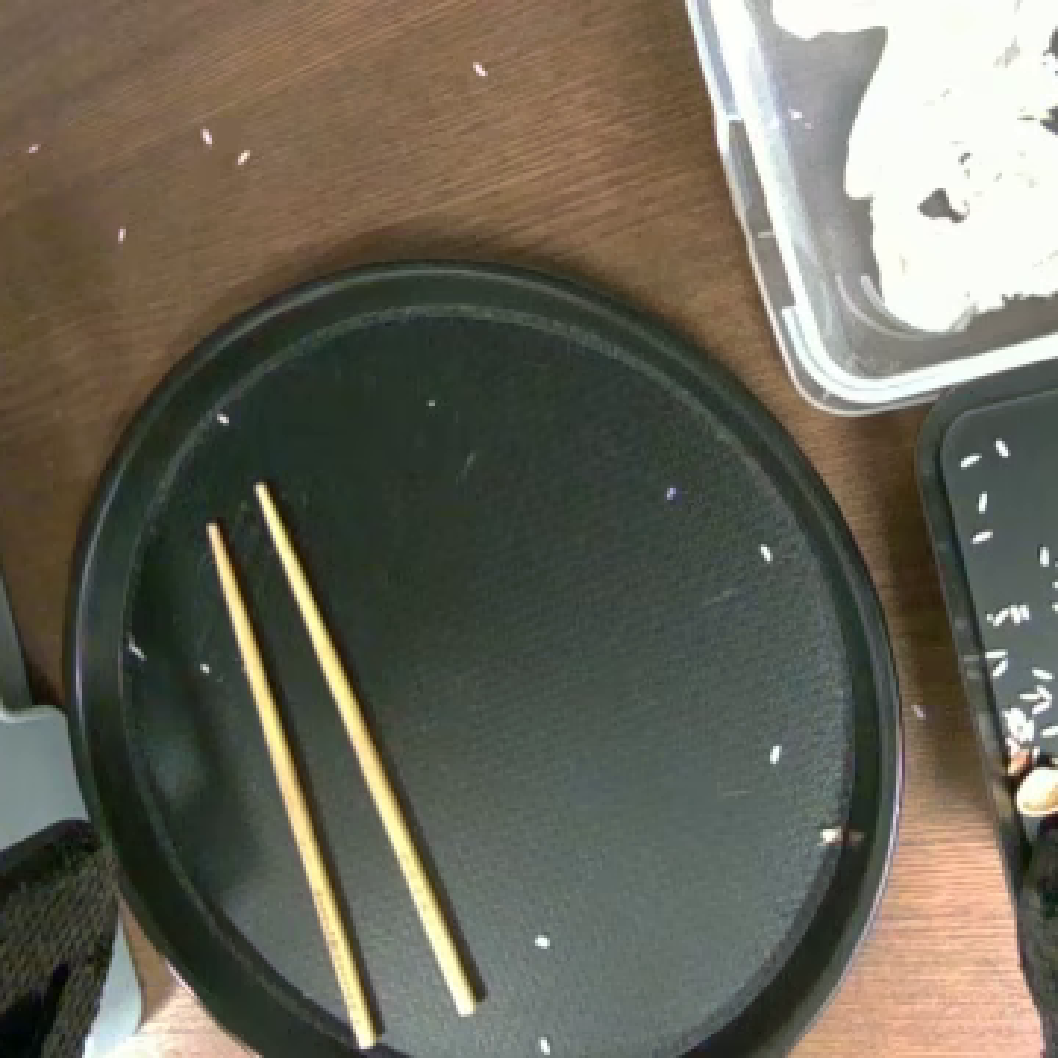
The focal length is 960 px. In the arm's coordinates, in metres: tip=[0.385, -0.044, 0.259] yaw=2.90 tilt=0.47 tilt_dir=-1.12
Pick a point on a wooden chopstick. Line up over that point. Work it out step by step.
Wooden chopstick: at (436, 927)
Going straight down, the gripper lands at: (791, 576)
Gap right in the image ≈ -0.143 m
Gap up in the image ≈ -0.156 m
Image right, in the arm's axes = (cos(yaw), sin(yaw)) = (cos(2.90), sin(2.90)) = (-0.971, 0.239)
Image up, in the arm's axes = (-sin(yaw), cos(yaw)) = (-0.239, -0.971)
Move = gap right × image right + gap up × image up = -0.143 × (-0.971, 0.239) + (-0.156) × (-0.239, -0.971) = (0.176, 0.117) m
New position = tip + move = (0.385, -0.044) + (0.176, 0.117) = (0.561, 0.073) m
Length of the move = √(0.176² + 0.117²) = 0.211 m
Lined up already (within 0.02 m)? 0.211 ≥ 0.02, so no
